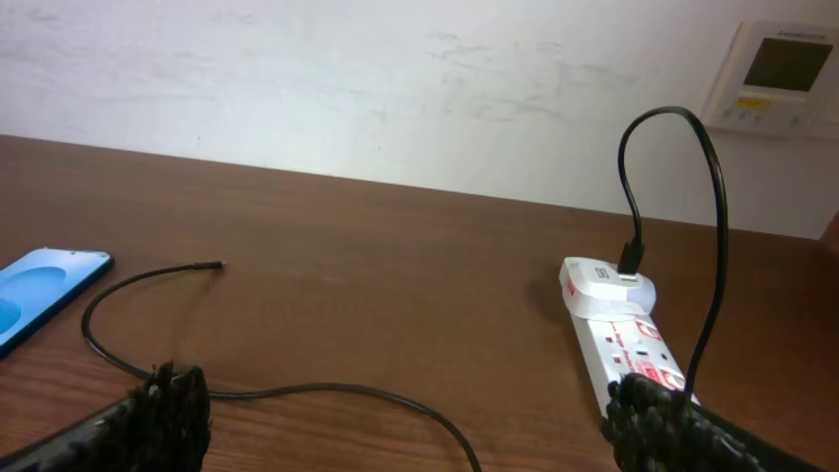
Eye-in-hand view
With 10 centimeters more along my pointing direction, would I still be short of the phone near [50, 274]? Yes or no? Yes.
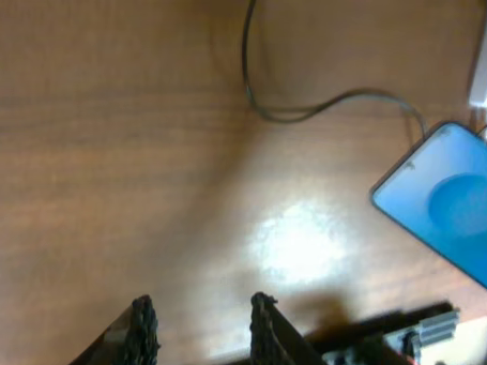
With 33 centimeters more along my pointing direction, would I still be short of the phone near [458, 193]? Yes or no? No.
